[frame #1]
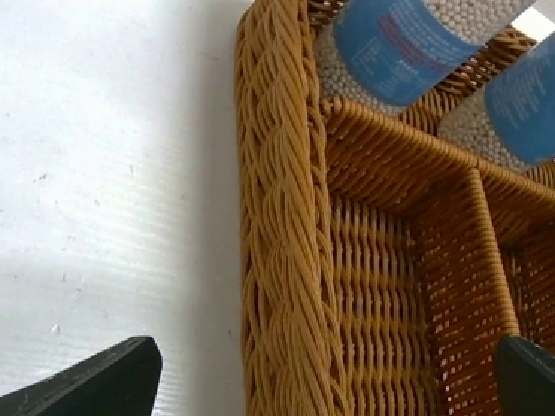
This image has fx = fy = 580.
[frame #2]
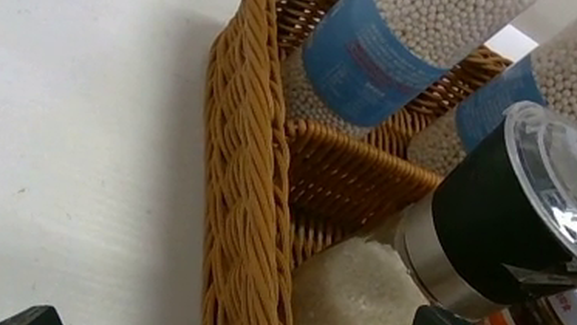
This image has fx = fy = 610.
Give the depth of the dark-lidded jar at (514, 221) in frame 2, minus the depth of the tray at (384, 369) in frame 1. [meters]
-0.094 metres

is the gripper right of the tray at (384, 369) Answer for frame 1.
nope

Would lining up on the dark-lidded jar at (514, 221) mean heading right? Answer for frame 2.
yep

